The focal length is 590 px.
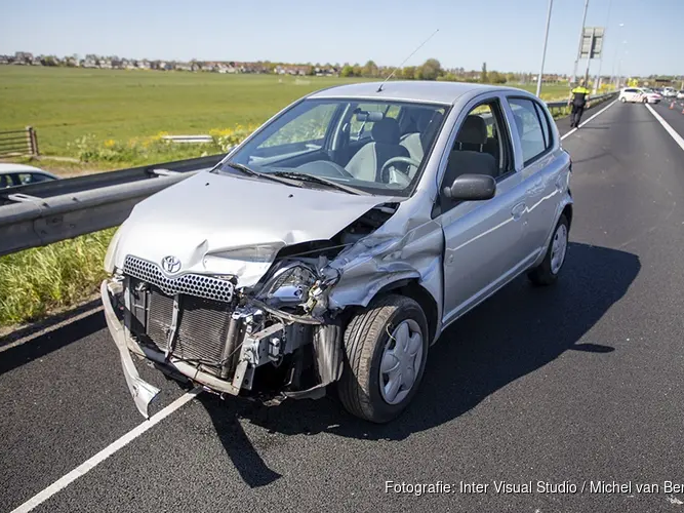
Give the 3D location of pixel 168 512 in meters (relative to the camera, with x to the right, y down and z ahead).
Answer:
(-0.81, 1.20, 2.76)

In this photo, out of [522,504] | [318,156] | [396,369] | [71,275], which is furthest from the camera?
[71,275]

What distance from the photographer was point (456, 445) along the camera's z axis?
3315 mm

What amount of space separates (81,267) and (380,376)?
3.63 meters

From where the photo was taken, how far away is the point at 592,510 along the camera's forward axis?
283cm

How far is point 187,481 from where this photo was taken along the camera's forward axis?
2.97 m

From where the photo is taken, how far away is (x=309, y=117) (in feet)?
15.7

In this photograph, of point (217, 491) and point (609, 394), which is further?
point (609, 394)

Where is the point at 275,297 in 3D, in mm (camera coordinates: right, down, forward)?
(-333, 202, 2950)

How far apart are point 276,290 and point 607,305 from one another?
374 centimetres

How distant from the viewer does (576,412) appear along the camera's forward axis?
3.65 m

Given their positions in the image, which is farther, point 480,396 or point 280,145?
point 280,145

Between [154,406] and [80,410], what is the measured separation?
432 mm

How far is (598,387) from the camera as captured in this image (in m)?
3.97

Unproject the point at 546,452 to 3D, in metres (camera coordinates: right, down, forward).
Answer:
(1.13, 1.08, 3.25)

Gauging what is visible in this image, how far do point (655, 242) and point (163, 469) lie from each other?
6.90 meters

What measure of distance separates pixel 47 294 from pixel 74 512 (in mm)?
2892

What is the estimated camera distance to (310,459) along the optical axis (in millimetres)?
3178

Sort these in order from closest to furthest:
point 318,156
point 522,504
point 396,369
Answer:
1. point 522,504
2. point 396,369
3. point 318,156

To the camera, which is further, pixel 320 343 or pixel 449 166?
pixel 449 166

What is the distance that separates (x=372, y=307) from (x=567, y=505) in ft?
4.52

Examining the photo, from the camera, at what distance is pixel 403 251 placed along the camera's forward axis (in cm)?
342

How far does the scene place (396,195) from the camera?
365 cm
